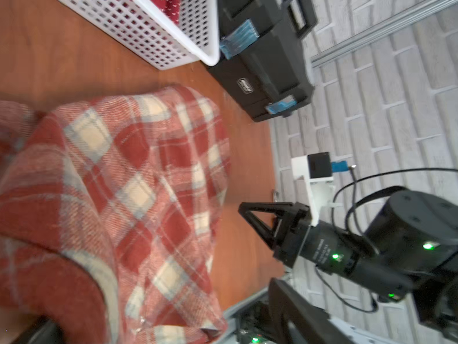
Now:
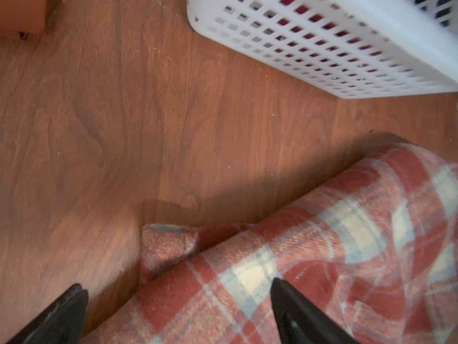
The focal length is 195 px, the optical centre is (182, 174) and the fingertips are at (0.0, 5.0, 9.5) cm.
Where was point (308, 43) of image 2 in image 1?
[122, 16]
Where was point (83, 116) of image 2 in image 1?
out of view
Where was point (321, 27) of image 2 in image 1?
[122, 5]
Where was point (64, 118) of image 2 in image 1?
out of view
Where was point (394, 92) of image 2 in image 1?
[176, 62]
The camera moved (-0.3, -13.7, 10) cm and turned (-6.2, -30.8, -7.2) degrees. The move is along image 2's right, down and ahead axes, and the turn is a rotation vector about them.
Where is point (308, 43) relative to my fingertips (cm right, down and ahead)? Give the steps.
In image 1: (122, 16)
Lens distortion: small, but non-square pixels can throw off triangulation
Estimated depth ≈ 13.3 cm
Right of the camera ≈ 8.7 cm
Down from the camera ≈ -8.4 cm
From the fingertips = (right, down, depth) − fingertips = (8.7, -8.4, 13.3) − (0.0, 5.0, 9.5) = (8.7, -13.4, 3.8) cm
Would the fingertips close on that exact spot? no
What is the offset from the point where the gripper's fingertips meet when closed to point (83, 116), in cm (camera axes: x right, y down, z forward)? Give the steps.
In image 1: out of view, so can't triangulate
Estimated depth ≈ 14.5 cm
Right of the camera ≈ -7.4 cm
Down from the camera ≈ -4.1 cm
From the fingertips = (right, down, depth) − fingertips = (-7.4, -4.1, 14.5) − (0.0, 5.0, 9.5) = (-7.4, -9.1, 5.0) cm
Would the fingertips close on that exact spot? no
